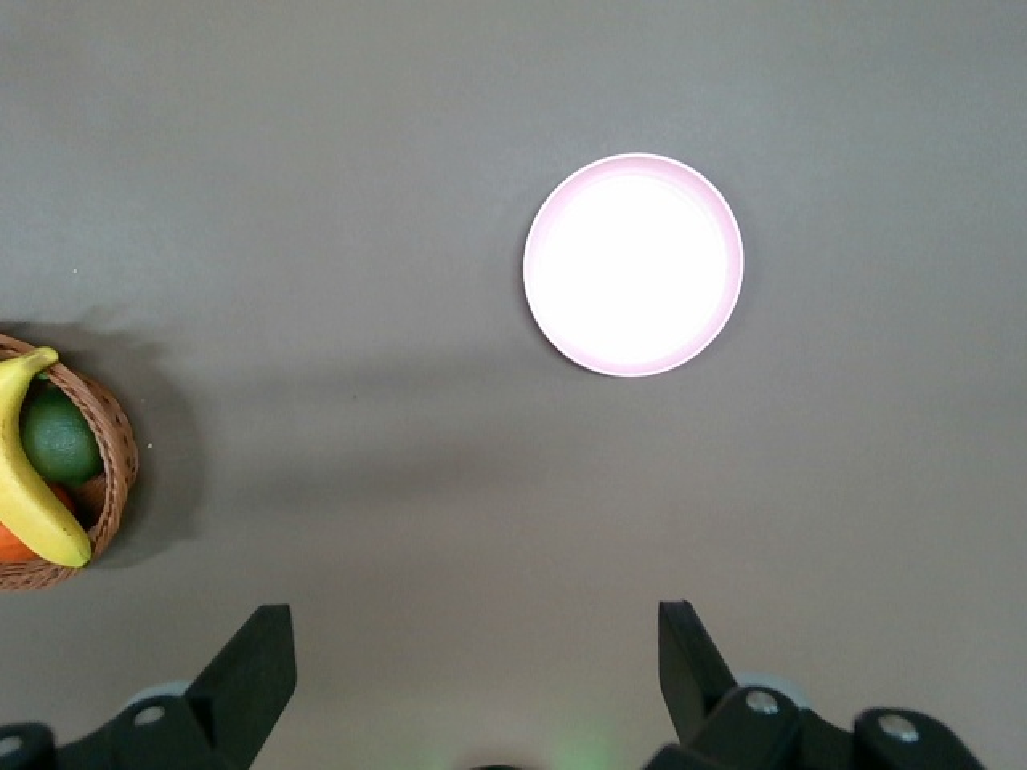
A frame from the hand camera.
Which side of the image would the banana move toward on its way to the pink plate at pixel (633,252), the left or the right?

Right

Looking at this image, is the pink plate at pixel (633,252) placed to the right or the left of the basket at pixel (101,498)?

Right

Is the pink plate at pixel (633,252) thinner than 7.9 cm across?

No

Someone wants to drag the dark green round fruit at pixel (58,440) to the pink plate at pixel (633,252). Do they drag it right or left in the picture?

Right

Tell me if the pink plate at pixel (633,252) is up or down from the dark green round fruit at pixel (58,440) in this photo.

Up

